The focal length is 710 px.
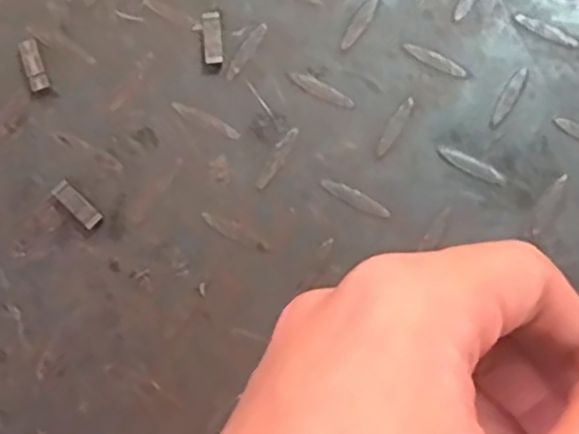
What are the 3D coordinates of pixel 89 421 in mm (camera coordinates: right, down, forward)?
(-60, 61, 210)

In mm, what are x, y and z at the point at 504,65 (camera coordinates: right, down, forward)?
(72, -51, 241)

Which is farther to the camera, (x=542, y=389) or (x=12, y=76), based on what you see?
(x=12, y=76)

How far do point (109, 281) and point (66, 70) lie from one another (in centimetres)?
7.3

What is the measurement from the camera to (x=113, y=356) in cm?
21.6

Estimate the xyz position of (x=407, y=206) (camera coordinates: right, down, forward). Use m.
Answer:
(0.038, -0.003, 0.229)

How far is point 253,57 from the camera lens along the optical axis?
238mm

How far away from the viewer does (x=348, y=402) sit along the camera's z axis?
113 mm

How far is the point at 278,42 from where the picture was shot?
0.24m

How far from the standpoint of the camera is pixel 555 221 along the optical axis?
23.1cm

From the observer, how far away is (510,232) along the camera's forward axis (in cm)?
22.9

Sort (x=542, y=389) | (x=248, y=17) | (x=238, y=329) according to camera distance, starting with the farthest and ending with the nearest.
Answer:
(x=248, y=17), (x=238, y=329), (x=542, y=389)

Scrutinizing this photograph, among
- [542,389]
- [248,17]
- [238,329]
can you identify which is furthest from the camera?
[248,17]

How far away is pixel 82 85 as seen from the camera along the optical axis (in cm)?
23.3

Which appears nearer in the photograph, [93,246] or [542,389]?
[542,389]

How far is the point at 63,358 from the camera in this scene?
214mm

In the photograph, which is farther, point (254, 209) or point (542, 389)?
point (254, 209)

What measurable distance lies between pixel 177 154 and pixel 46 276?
0.06 meters

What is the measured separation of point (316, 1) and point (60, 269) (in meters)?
0.12

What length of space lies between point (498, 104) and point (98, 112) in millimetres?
132

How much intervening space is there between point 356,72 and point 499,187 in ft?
0.20

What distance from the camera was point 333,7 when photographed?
0.800 feet

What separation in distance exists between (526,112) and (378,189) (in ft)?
0.18
